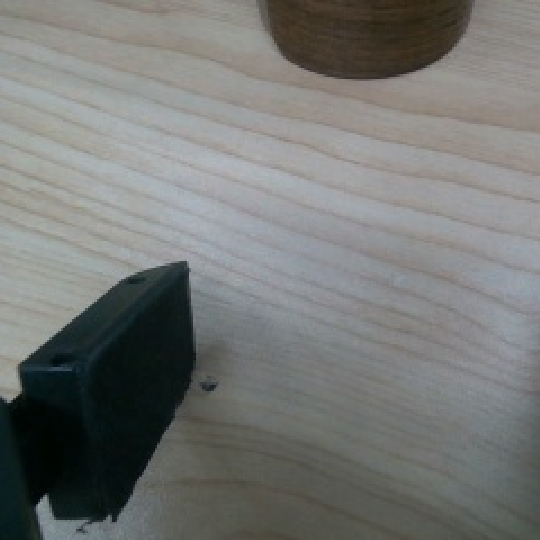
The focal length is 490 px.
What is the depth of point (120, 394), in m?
0.065
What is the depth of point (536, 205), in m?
0.119
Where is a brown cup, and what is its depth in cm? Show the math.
Location: (347, 39)
Endpoints: (275, 39), (457, 39)
Size in pixels = 457 - 275 = 182 px
Real size ≈ 5.2 cm
Depth = focal length · real size / size in pixels = 490 · 5.2 / 182 = 14.0 cm
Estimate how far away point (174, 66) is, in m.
0.143
